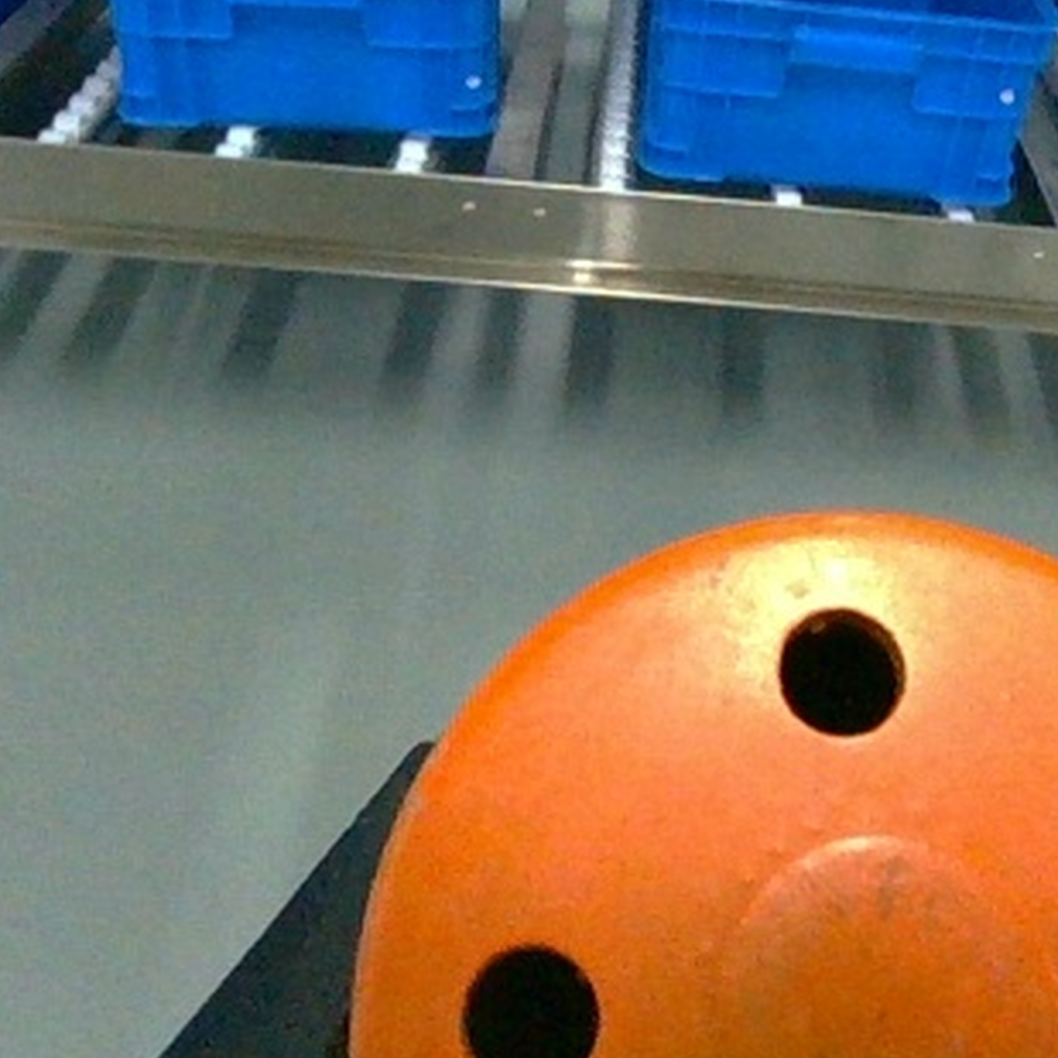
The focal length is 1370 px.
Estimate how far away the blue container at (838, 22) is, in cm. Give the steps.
Actual span ≈ 31.8 cm
Edges: (652, 6), (1051, 42)
Apparent span = √((1051 − 652)² + (42 − 6)²) = 401 px
Depth = focal length × actual span ÷ apparent span = 1370 × 31.8 ÷ 401 = 108.6 cm
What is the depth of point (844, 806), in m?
0.073
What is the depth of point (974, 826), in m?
0.072
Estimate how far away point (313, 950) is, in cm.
7.7
